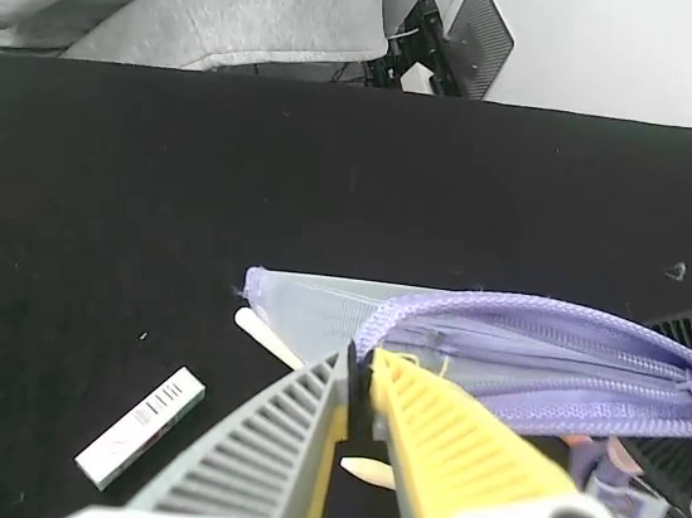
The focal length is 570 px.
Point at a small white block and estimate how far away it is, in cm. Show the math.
Location: (140, 425)
Edges: (128, 412), (155, 442)
Apparent size = sqrt((155 - 128)^2 + (442 - 412)^2) = 40 px
True size: about 1.9 cm
Depth = focal length * true size / apparent size = 570 * 1.9 / 40 = 27.1 cm
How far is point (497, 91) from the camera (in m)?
1.187
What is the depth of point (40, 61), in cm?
37.5
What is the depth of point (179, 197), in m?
0.353
